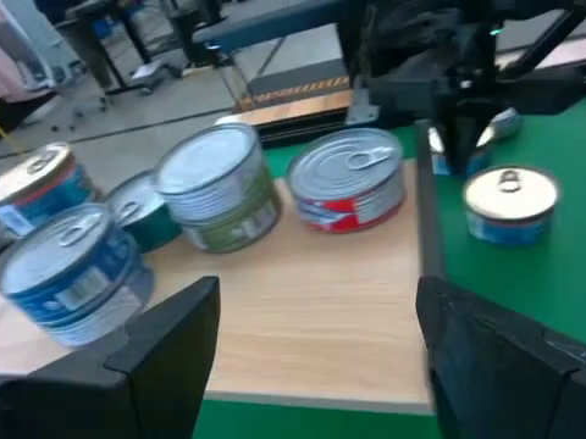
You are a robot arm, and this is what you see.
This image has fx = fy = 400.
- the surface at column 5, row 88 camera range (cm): 391.9
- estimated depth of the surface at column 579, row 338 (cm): 31.7
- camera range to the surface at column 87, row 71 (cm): 420.5
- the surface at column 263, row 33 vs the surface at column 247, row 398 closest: surface at column 247, row 398
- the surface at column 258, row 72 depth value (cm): 339.1
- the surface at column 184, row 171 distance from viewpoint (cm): 28.3
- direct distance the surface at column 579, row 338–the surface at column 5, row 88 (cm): 499.4
